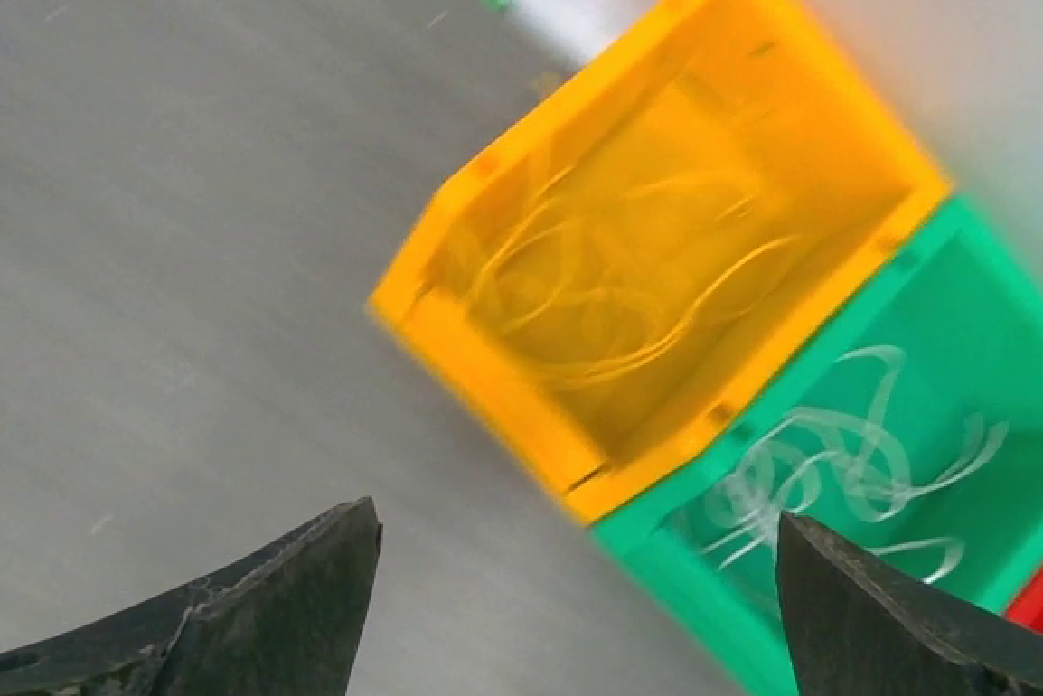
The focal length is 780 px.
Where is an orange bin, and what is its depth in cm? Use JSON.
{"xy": [660, 230], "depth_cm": 34.2}
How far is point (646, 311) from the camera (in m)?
0.339
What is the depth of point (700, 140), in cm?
34.5
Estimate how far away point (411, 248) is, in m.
0.269
